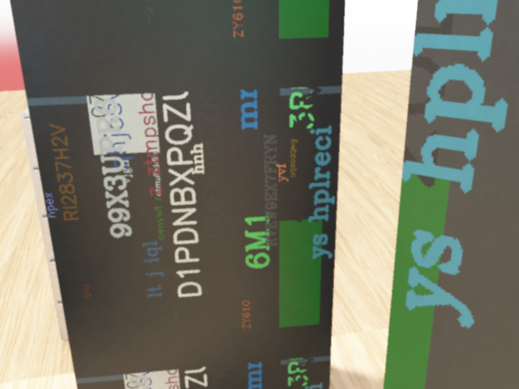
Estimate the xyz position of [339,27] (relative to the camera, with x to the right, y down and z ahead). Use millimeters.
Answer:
(24, -50, 171)

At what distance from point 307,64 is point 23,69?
0.277 feet

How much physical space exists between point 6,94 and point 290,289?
4.405m

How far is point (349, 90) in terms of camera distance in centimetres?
408.2

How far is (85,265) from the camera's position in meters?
0.191

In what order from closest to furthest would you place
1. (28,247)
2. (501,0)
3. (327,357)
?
(501,0) < (327,357) < (28,247)

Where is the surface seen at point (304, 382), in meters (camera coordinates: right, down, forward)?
(0.018, 0.074, 0.221)

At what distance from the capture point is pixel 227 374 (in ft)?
0.705

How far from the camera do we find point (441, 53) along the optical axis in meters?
0.096

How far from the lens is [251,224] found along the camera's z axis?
19.2 centimetres

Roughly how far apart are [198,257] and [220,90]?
5.8cm

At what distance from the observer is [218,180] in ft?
0.606

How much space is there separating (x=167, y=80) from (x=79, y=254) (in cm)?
6.6

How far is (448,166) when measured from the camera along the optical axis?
4.03 inches

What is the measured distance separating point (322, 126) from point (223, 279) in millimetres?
64

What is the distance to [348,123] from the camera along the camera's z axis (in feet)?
10.670

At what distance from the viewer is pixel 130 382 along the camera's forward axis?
0.211 meters

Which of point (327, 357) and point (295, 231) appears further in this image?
point (327, 357)

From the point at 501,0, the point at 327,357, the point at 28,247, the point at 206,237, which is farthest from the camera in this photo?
the point at 28,247

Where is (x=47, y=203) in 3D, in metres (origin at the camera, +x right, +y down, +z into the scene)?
(-0.068, 0.003, 0.181)

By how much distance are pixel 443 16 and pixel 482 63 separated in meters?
0.010
